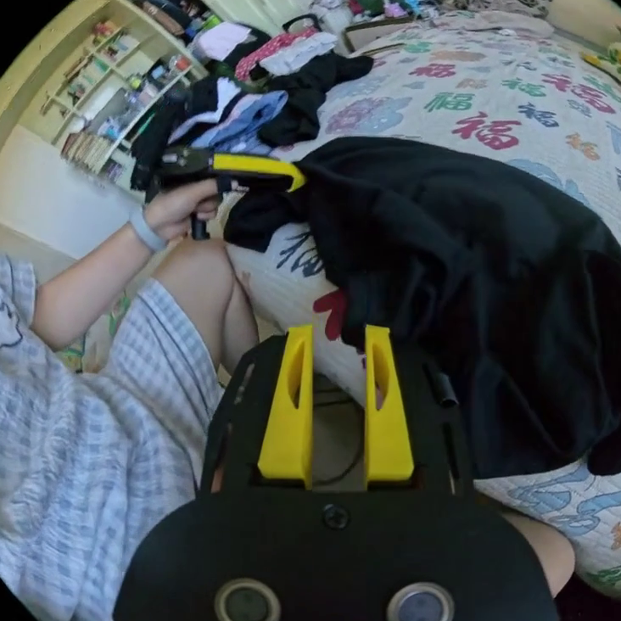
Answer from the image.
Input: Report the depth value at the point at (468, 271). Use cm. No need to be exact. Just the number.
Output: 19
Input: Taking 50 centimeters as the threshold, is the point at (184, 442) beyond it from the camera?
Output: no
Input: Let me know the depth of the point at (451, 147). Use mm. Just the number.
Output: 280
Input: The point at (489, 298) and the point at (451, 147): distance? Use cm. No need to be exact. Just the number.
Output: 26
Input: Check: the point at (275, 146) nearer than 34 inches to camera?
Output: yes
